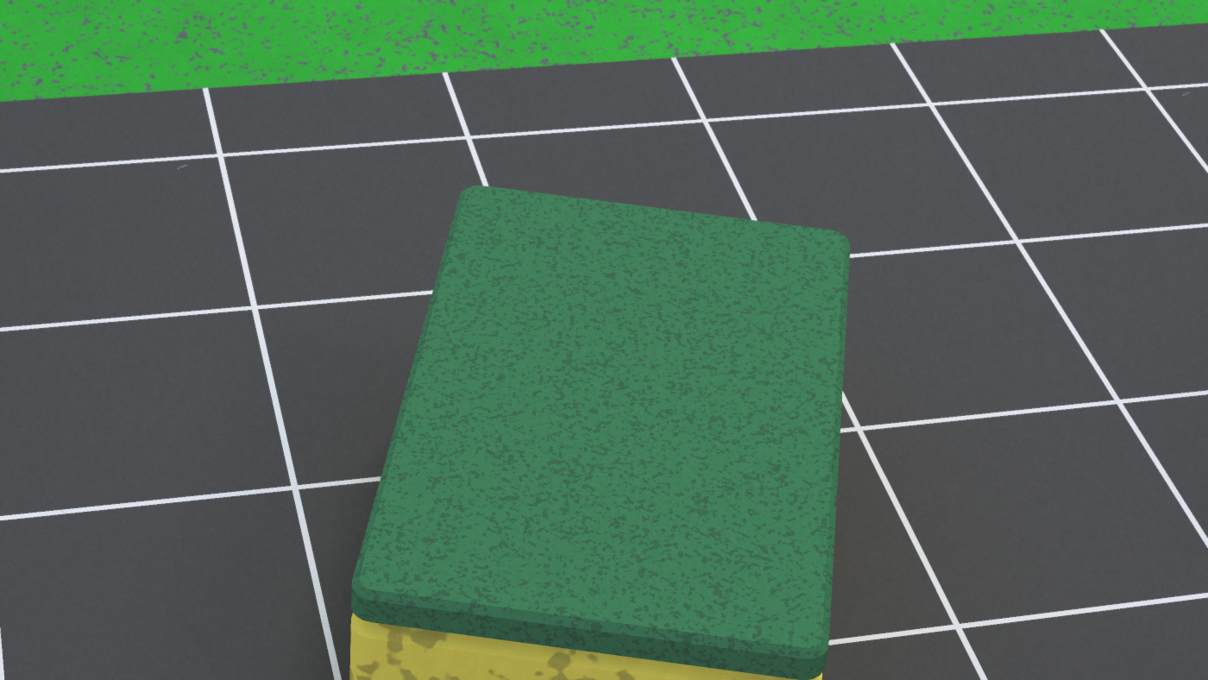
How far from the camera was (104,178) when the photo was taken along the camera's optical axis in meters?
0.464

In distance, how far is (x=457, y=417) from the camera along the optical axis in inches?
14.02

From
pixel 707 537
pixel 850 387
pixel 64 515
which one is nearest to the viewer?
pixel 707 537

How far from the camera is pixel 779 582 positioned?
0.334 metres

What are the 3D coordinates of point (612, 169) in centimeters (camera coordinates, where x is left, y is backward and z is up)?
(-0.2, -47.9, 3.3)

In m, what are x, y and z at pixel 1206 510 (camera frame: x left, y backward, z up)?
(-0.101, -0.413, -0.028)

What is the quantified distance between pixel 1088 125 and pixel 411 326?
15.6 centimetres

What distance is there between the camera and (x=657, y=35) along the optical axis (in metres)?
1.842

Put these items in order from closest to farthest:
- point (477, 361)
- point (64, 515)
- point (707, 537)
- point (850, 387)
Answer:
point (707, 537), point (477, 361), point (64, 515), point (850, 387)

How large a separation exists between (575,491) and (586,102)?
167mm

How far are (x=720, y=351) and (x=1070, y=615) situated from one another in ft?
0.236

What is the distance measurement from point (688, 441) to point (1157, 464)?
10.5 centimetres

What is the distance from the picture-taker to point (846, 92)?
50.8 cm

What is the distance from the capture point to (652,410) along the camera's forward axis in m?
0.361

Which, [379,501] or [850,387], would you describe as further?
[850,387]

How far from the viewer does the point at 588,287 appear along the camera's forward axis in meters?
0.383

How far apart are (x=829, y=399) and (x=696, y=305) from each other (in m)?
0.028

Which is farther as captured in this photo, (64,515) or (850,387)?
(850,387)

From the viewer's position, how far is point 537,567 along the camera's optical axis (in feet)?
1.091

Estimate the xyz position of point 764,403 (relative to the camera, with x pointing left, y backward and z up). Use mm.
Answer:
(-24, -364, -9)

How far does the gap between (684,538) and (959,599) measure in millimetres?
70

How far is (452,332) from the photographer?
37.2 centimetres
